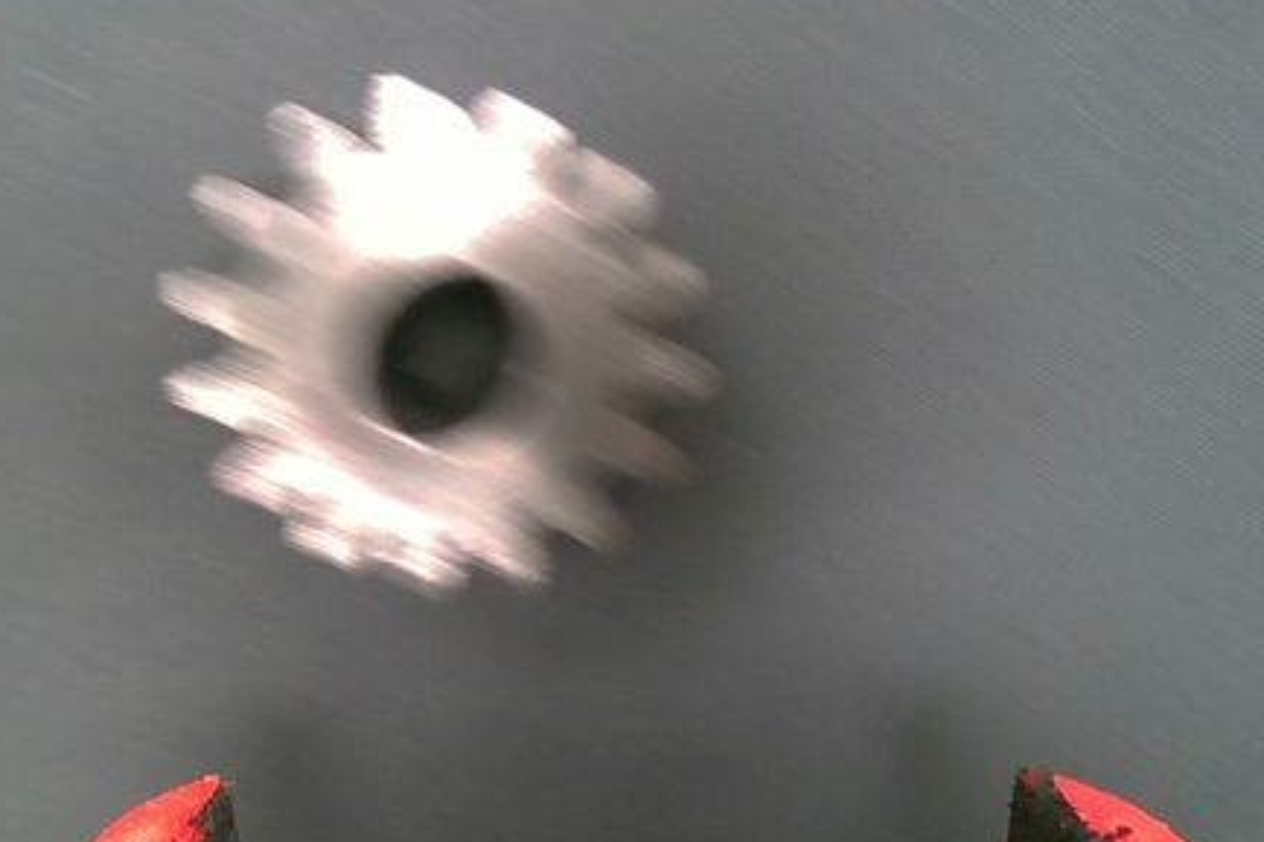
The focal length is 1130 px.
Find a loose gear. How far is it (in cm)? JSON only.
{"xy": [441, 371], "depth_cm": 11.5}
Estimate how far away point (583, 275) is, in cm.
10.9
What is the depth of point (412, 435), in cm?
11.4
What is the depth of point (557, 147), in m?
0.108
